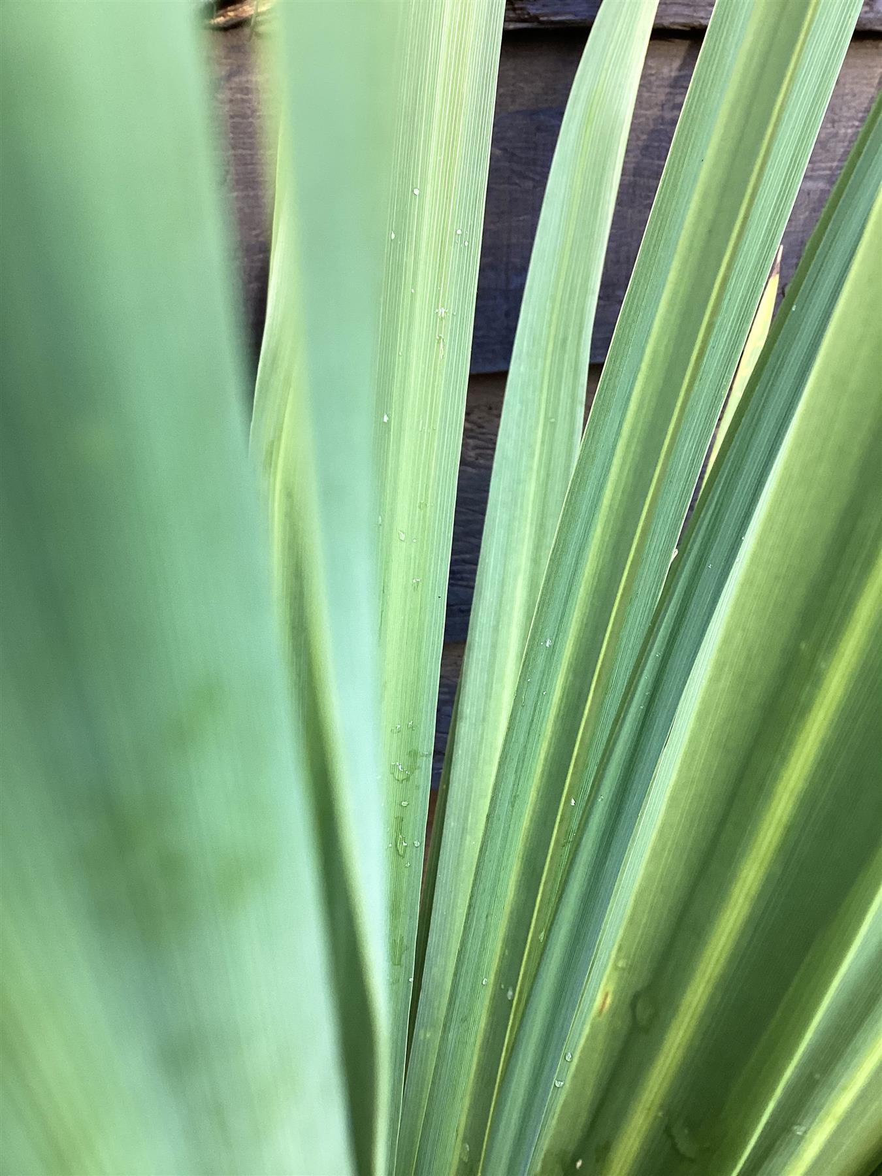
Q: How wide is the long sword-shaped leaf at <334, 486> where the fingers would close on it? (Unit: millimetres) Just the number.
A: 29
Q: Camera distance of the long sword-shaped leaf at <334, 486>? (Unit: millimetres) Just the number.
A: 264
